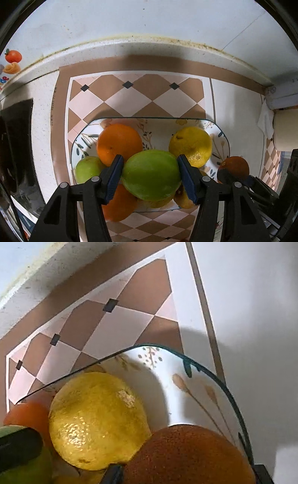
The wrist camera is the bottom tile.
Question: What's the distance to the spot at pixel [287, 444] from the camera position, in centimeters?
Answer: Approx. 13.4 cm.

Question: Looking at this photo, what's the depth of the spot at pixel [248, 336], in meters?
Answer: Approx. 0.161 m.

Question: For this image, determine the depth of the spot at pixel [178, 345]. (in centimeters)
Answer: Approx. 18.9 cm.

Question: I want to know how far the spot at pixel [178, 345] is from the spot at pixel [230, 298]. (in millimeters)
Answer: Approx. 48 mm.

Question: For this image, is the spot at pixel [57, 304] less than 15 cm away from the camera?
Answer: No.

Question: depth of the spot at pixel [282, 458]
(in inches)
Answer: Approx. 5.3 in.

